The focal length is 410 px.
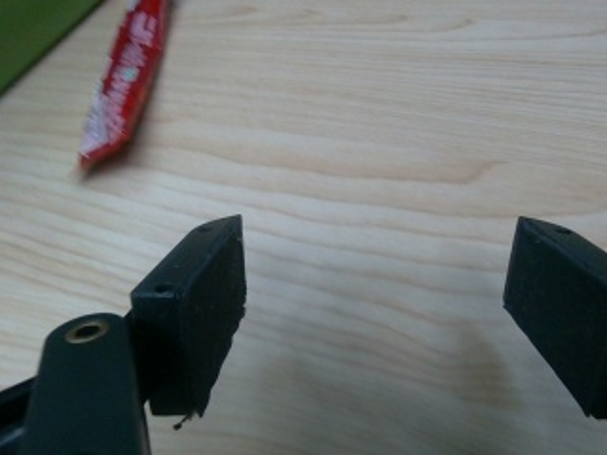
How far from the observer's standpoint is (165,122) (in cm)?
18.3

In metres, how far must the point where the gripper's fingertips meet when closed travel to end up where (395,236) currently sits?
0.024

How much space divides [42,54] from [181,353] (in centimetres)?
22.6

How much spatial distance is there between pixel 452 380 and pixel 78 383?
0.283 ft

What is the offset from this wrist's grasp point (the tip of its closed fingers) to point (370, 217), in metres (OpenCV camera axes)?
(0.005, -0.010, 0.026)

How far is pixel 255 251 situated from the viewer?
0.449ft

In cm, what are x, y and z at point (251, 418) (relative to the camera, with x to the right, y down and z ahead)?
(-1.3, 5.0, 10.8)

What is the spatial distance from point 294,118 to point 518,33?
116mm

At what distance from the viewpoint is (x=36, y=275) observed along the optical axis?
14.5 centimetres

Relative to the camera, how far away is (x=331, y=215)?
140mm

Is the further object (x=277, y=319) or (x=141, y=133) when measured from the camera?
(x=141, y=133)

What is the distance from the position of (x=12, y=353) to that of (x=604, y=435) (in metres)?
0.163

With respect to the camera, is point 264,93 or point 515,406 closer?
point 515,406

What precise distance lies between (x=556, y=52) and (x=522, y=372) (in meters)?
0.148

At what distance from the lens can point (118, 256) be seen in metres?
0.144

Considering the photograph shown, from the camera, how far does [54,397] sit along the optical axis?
0.053 meters

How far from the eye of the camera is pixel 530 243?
0.274 ft

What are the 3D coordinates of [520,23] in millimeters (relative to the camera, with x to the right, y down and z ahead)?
(105, -99, 191)

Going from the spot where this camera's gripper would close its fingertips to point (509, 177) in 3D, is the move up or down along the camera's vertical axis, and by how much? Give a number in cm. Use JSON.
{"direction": "up", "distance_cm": 2.4}

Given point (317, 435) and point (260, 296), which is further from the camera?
point (260, 296)

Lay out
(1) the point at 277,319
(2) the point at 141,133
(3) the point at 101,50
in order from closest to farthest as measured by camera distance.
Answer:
(1) the point at 277,319 < (2) the point at 141,133 < (3) the point at 101,50

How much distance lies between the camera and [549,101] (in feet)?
0.514

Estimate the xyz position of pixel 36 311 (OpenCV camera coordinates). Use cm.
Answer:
(-8.4, 2.7, 13.7)

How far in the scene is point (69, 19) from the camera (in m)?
0.238

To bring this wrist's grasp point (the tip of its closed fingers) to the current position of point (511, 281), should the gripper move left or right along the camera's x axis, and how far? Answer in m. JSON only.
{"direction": "right", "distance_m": 0.031}

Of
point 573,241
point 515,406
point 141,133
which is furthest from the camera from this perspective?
point 141,133

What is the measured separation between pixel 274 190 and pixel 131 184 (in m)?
0.057
